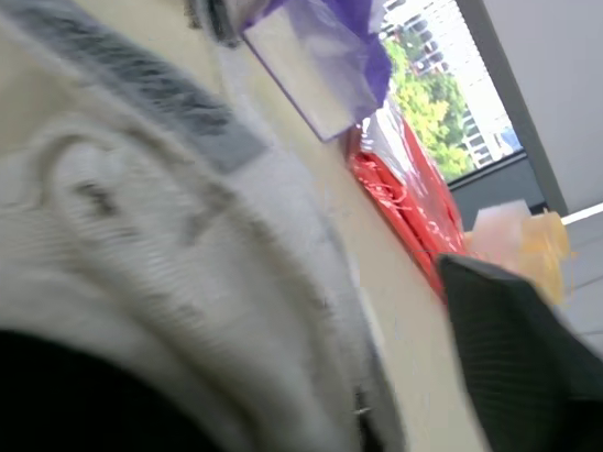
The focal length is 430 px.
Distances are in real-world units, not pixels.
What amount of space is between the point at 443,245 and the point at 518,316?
0.903 ft

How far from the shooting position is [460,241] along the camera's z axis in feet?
1.212

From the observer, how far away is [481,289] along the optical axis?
2.96 inches

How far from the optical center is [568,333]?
2.47 inches

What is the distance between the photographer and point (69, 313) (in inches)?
2.31

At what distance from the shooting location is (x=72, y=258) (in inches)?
2.36

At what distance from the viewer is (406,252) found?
0.313m

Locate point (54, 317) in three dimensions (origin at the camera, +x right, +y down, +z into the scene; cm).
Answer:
(-3.4, 1.2, 5.8)

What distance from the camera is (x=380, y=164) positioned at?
0.946 ft

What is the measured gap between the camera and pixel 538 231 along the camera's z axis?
15.95 inches

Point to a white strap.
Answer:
(157,246)

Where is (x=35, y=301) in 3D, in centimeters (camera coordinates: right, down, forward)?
(-3.6, 1.0, 5.7)
